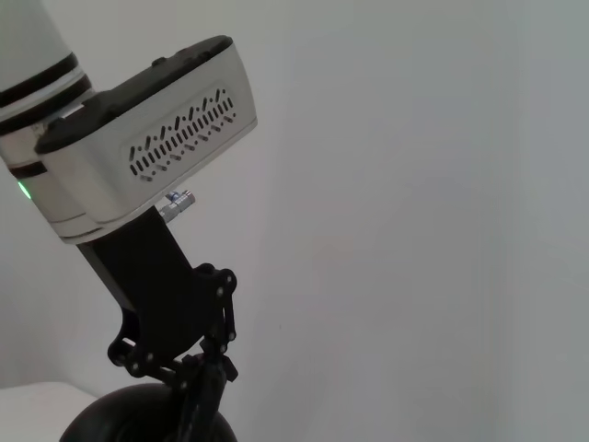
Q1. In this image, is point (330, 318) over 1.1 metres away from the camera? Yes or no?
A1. No

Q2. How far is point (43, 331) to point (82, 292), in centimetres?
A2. Around 12.9 centimetres

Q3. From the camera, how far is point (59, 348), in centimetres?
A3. Around 83.9 centimetres

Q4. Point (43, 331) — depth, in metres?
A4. Around 0.868 metres

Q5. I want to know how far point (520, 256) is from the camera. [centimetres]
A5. Around 41.0 centimetres

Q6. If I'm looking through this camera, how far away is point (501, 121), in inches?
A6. Around 16.6 inches

